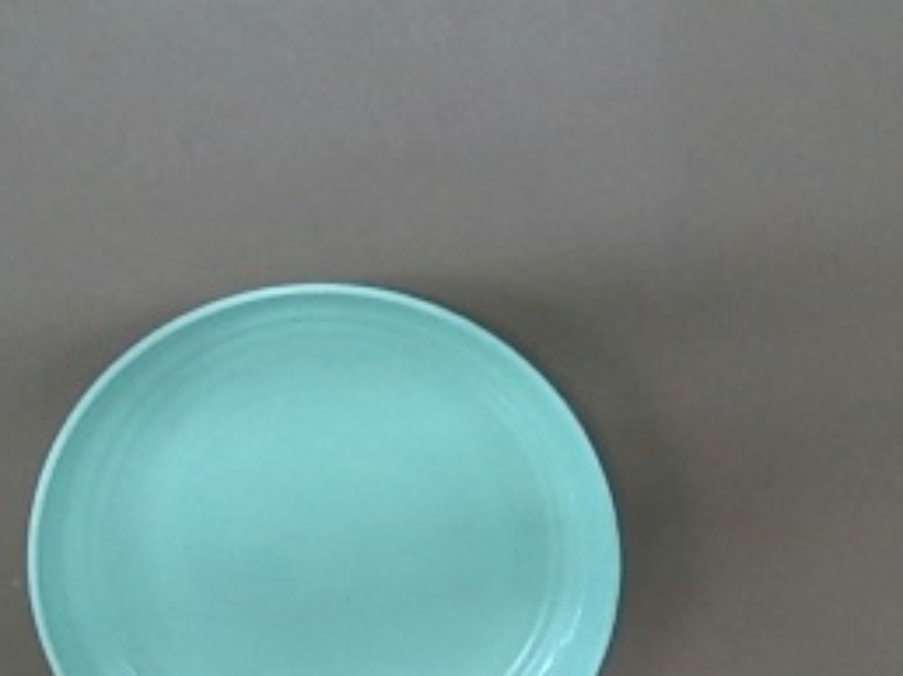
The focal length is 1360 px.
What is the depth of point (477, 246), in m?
0.455
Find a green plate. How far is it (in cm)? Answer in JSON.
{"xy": [327, 527], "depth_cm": 47.4}
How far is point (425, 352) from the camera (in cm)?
45.4
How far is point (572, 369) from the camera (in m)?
0.466
